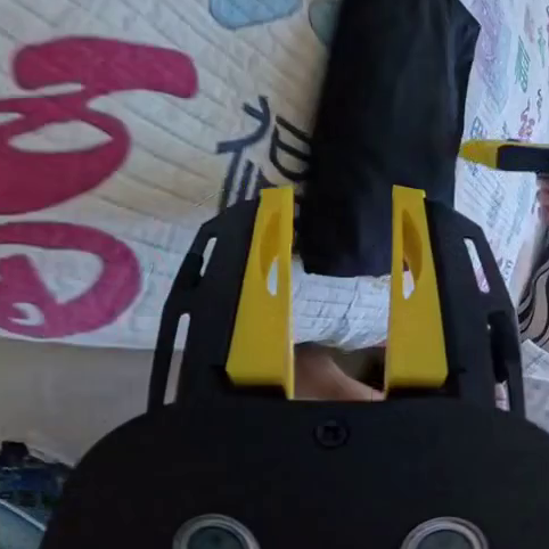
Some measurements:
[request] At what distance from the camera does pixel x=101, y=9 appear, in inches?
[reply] 4.0
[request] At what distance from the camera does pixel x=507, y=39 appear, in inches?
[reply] 12.8
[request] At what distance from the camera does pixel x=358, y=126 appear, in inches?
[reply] 7.3
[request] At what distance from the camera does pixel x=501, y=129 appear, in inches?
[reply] 15.1
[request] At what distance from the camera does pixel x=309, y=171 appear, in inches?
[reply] 8.3
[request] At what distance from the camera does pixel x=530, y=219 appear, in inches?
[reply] 26.2
